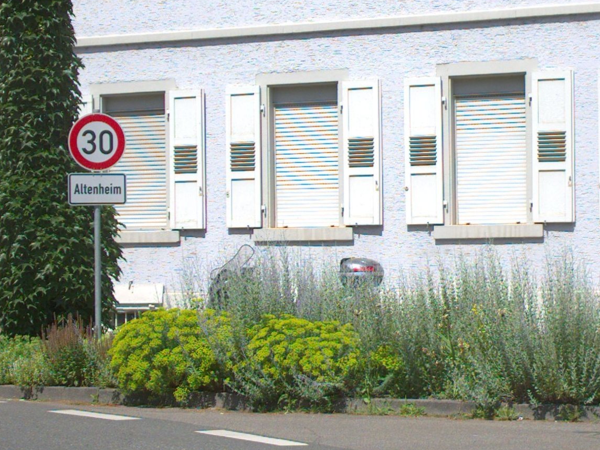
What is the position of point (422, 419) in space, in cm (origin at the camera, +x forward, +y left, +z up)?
(1528, -105, -165)

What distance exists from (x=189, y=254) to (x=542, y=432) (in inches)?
428

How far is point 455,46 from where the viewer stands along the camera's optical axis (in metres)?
23.0

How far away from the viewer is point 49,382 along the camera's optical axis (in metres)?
18.3

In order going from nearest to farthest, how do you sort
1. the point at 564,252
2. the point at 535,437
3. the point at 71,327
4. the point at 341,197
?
the point at 535,437 → the point at 71,327 → the point at 564,252 → the point at 341,197

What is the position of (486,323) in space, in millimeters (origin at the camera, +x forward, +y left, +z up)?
(16128, -1681, -883)

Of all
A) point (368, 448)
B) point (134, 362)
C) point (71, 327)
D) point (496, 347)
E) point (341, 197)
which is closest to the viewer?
point (368, 448)

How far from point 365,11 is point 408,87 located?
1.18 metres

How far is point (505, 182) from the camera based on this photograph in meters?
22.8

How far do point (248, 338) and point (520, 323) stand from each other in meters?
2.57

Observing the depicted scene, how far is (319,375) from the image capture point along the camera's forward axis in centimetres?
1584

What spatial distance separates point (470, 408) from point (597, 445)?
2.47 meters

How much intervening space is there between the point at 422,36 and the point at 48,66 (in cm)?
564

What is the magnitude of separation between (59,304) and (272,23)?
6222mm

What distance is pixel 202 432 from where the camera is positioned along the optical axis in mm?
14105

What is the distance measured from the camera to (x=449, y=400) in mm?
15637

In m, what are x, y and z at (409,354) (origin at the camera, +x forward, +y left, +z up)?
(15.80, -0.96, -1.13)

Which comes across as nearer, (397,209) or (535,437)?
(535,437)

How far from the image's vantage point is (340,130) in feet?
78.0

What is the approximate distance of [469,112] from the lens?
23.0 m

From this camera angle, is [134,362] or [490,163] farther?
[490,163]

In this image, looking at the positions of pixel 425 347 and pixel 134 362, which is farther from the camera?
pixel 134 362

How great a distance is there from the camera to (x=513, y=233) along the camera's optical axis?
22.6 metres
